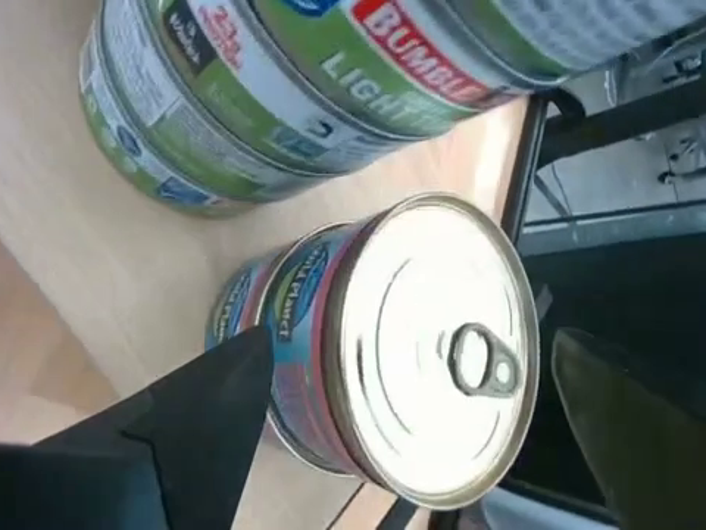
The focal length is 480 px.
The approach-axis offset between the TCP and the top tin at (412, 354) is 12 millimetres.
